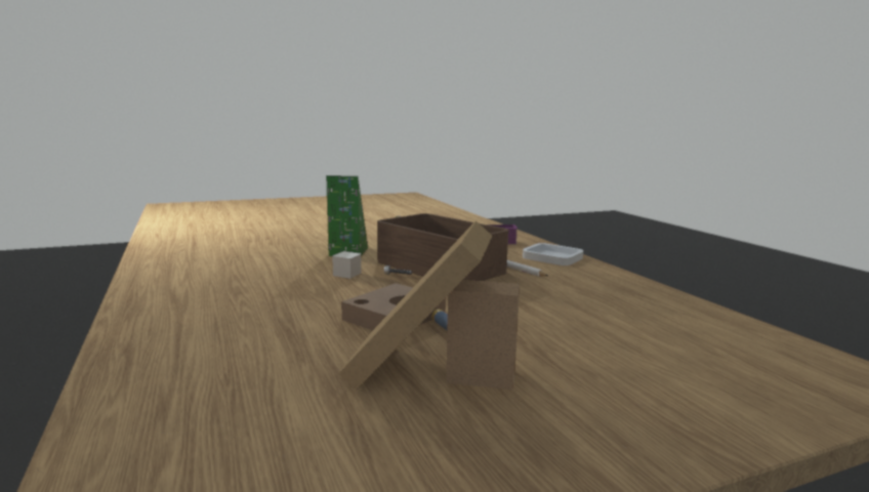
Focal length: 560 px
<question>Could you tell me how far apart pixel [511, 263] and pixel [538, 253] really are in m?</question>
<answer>0.09</answer>
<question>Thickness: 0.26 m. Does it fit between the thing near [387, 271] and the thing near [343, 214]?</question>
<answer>no</answer>
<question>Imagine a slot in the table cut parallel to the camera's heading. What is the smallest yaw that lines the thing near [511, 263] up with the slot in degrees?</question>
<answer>40</answer>
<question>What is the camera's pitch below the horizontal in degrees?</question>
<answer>13</answer>
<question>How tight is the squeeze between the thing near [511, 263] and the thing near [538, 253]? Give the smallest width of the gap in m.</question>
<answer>0.07</answer>
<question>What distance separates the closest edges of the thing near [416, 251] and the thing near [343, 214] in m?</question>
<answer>0.04</answer>
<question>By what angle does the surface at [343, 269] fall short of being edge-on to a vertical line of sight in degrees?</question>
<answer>0</answer>
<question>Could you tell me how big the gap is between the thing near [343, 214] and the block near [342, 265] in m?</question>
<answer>0.10</answer>
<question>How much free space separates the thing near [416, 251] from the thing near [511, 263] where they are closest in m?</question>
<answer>0.02</answer>
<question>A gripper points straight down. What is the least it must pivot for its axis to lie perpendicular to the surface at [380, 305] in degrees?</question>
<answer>0</answer>
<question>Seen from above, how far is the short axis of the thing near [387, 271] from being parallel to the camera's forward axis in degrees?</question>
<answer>18</answer>
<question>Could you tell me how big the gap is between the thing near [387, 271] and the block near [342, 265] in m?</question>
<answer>0.04</answer>
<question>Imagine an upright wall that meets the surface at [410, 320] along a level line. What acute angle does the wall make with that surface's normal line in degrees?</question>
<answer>90</answer>
